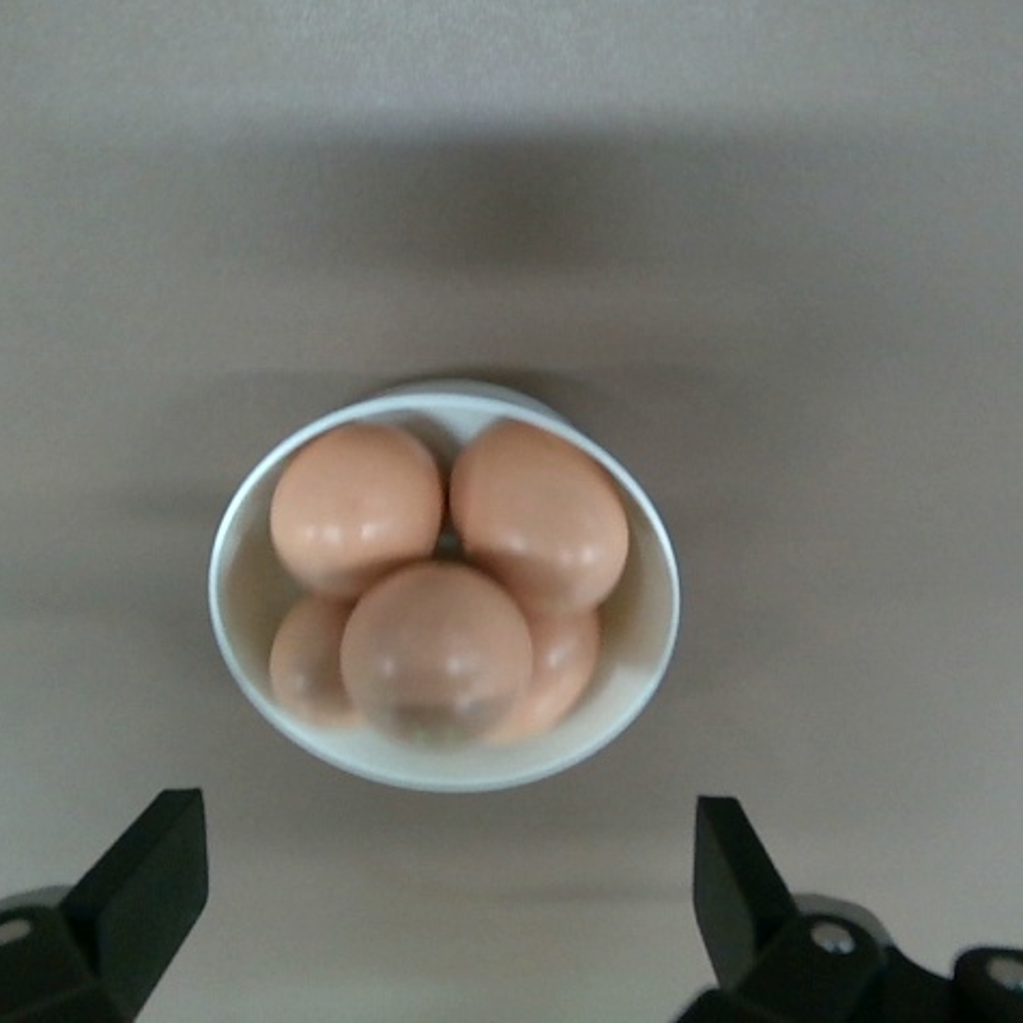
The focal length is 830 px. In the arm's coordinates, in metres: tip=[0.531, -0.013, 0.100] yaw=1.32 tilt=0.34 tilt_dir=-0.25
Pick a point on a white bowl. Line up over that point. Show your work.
White bowl: pixel (643, 609)
Going straight down, the gripper lands at: (464, 699)
Offset right in the picture ≈ 0.047 m
Offset up in the picture ≈ 0.002 m
Picture right, in the arm's axes = (cos(yaw), sin(yaw)) = (cos(1.32), sin(1.32)) = (0.248, 0.969)
Picture up, in the arm's axes = (-sin(yaw), cos(yaw)) = (-0.969, 0.248)
Move = offset right × picture right + offset up × picture up = 0.047 × (0.248, 0.969) + 0.002 × (-0.969, 0.248) = (0.010, 0.046) m
Target = tip + move = (0.531, -0.013) + (0.010, 0.046) = (0.541, 0.033) m
Distance to move = √(0.010² + 0.046²) = 0.047 m
Already lined up (within 0.02 m)? 0.047 ≥ 0.02, so no
